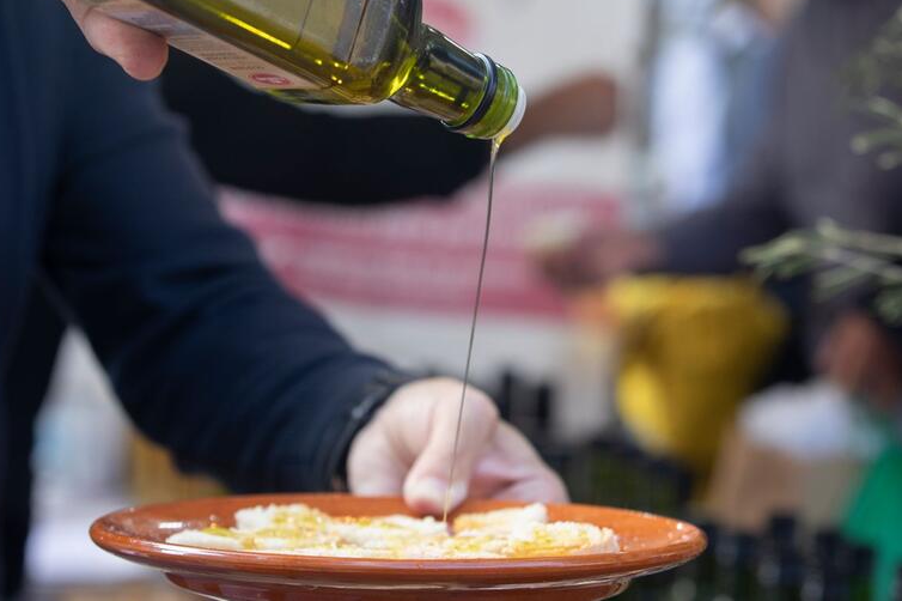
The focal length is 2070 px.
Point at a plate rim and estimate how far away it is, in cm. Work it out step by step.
Location: (385, 570)
Edges: (93, 541), (696, 556)
Apparent size = √((696 - 93)² + (556 - 541)²) = 603 px
Real size ≈ 22.2 cm
Distance = focal length · real size / apparent size = 2070 · 22.2 / 603 = 76.2 cm
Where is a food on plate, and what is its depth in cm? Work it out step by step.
Location: (404, 536)
Edges: (171, 536), (616, 536)
Apparent size = 616 - 171 = 445 px
Real size ≈ 18.7 cm
Distance = focal length · real size / apparent size = 2070 · 18.7 / 445 = 87.0 cm
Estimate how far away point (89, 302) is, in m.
1.211
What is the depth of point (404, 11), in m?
0.829
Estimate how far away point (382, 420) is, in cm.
103.2
